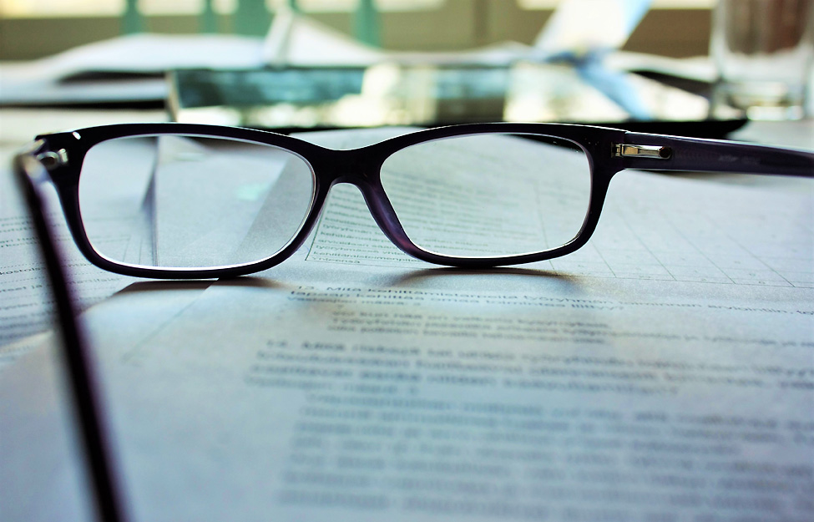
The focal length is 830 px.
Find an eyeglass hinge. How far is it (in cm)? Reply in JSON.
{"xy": [641, 151], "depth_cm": 18.4}
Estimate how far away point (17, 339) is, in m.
0.152
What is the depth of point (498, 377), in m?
0.139
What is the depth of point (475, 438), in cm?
12.8
